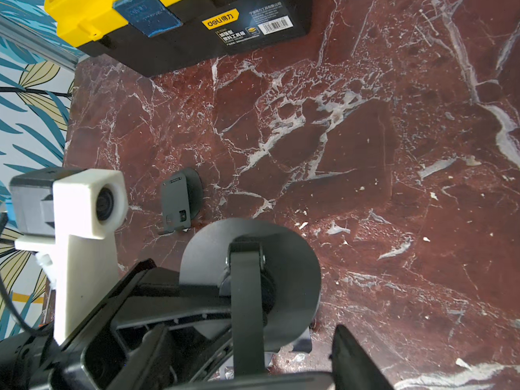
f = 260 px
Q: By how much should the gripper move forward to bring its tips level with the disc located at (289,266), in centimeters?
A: Something like 5.2 centimeters.
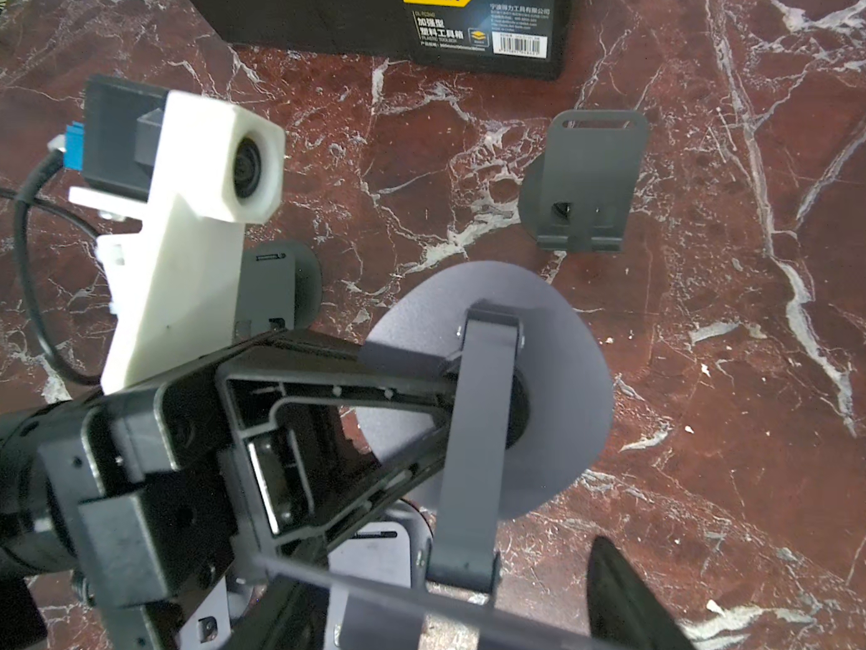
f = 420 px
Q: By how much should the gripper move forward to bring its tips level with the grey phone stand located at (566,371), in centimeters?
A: Something like 5.4 centimeters.
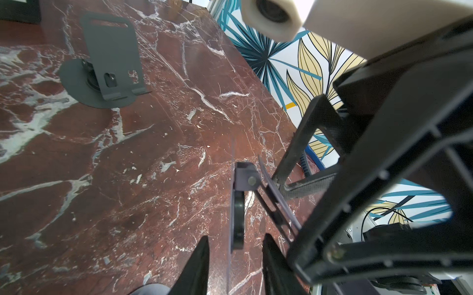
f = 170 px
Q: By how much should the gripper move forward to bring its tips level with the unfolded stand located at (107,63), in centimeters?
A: Something like 15.1 centimeters.
